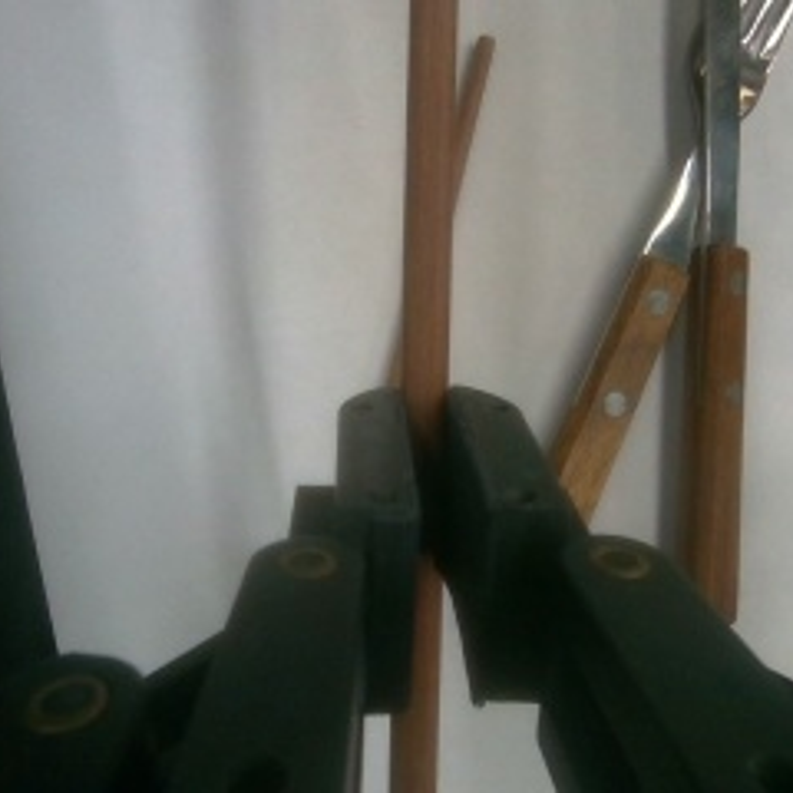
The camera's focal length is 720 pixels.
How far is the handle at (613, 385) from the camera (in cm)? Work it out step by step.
Physical size ≈ 1.3 cm
Opposite edges: (590, 376), (639, 396)
Apparent size = sqrt((639 - 590)^2 + (396 - 376)^2) = 53 px
Distance from the camera = focal length * physical size / apparent size = 720 * 1.3 / 53 = 17.7 cm
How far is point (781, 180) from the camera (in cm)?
19.4
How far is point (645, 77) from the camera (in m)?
0.184
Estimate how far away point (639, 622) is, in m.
0.061
